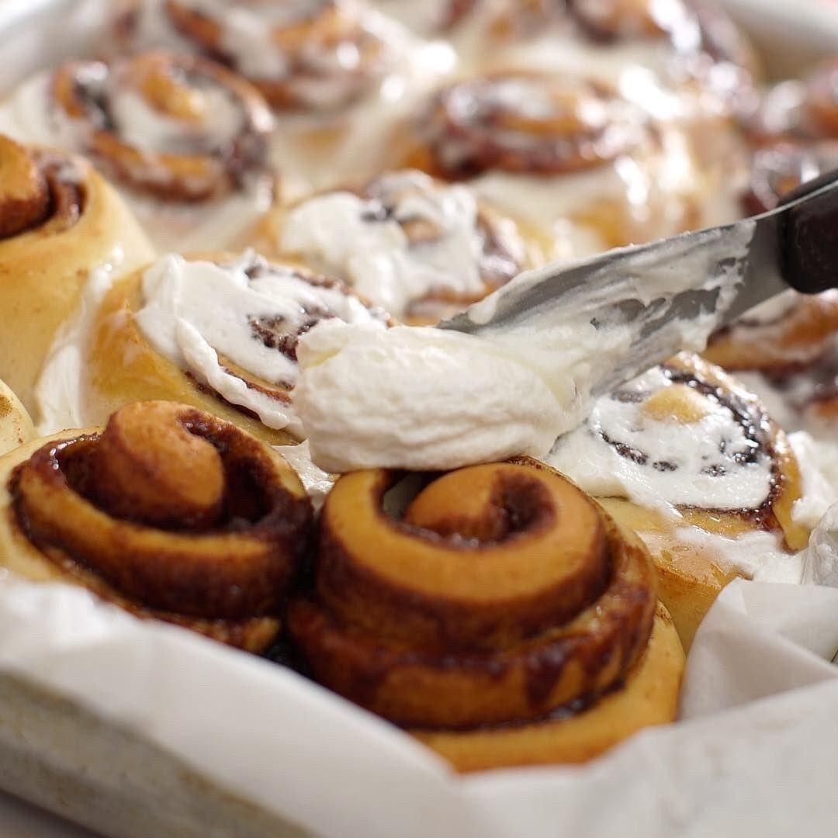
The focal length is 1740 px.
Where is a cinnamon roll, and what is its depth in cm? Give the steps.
Position in the image: (489, 616)
Edge pixels: (315, 562), (680, 673)
Apparent size = sqrt((680 - 315)^2 + (673 - 562)^2) = 382 px
Actual size: about 7.3 cm
Depth = focal length * actual size / apparent size = 1740 * 7.3 / 382 = 33.3 cm
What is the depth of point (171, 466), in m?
0.338
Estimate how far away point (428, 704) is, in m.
0.329
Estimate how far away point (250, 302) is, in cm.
42.0
